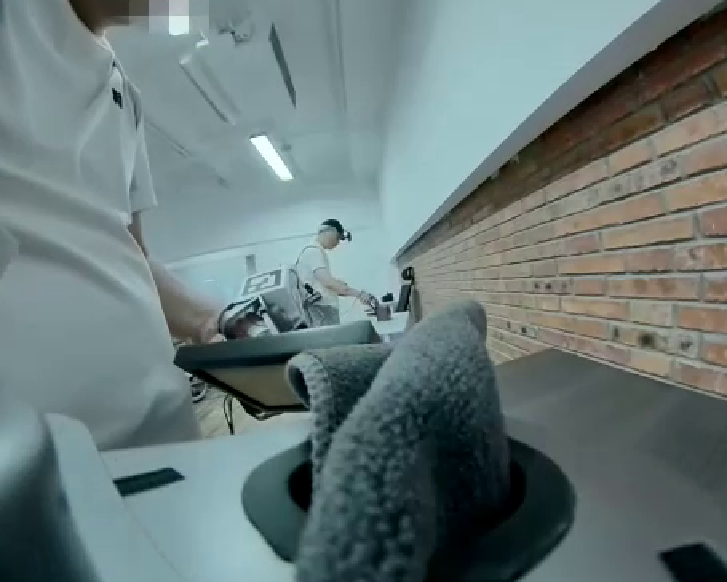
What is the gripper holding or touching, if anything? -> a grey fluffy cloth
So how far is the surface at <334, 170> from the cloth at <392, 432>? -> 165 inches
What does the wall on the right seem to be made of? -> The lower part of the wall looks like it is made of reddish-brown bricks.
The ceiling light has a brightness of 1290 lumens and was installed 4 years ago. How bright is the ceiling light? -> 1290 lumens
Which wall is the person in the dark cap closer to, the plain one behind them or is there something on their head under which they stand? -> a ceiling light is above them
